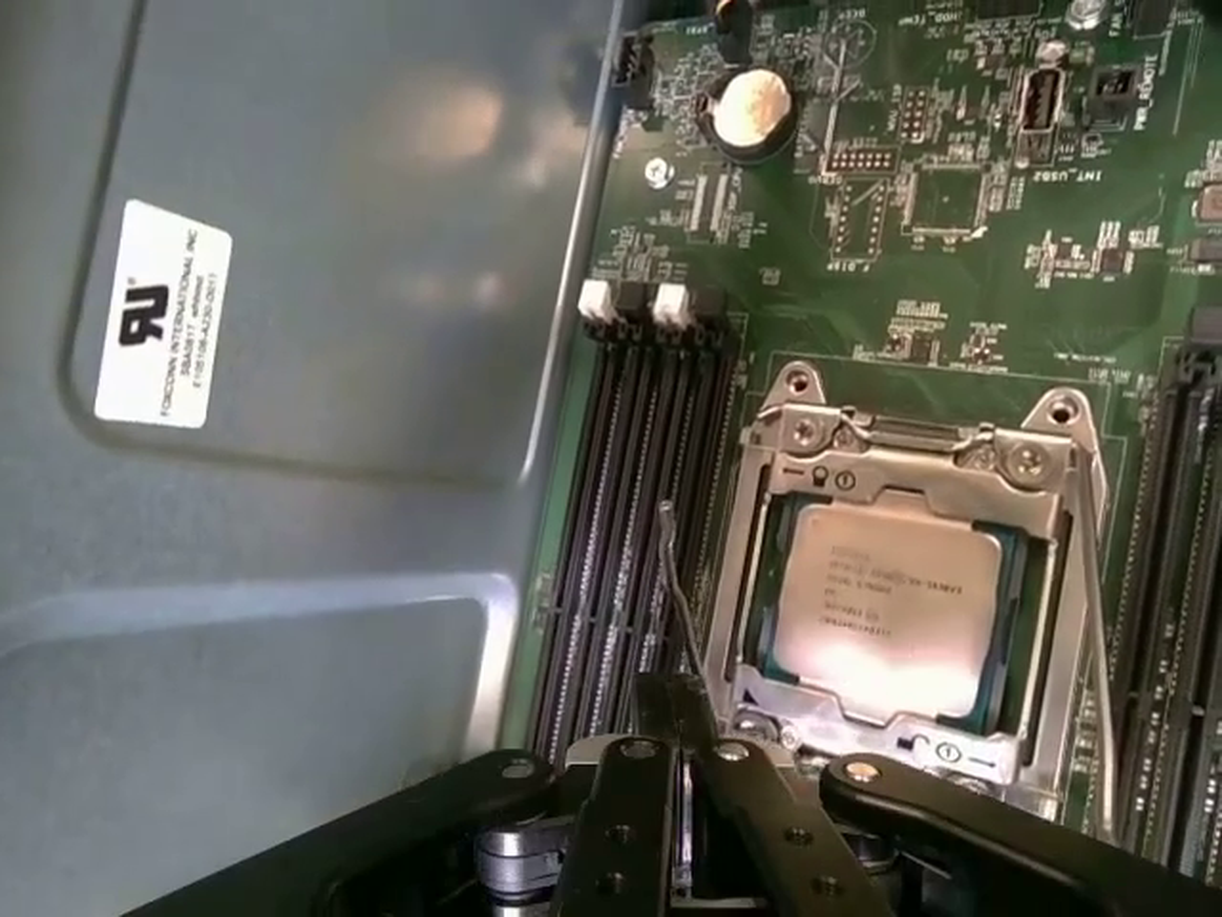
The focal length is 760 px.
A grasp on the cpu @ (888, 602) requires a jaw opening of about 4.3 centimeters.
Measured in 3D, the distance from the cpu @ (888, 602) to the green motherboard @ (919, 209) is 8.9 centimeters.
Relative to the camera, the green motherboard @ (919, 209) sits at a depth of 17.1 centimeters.
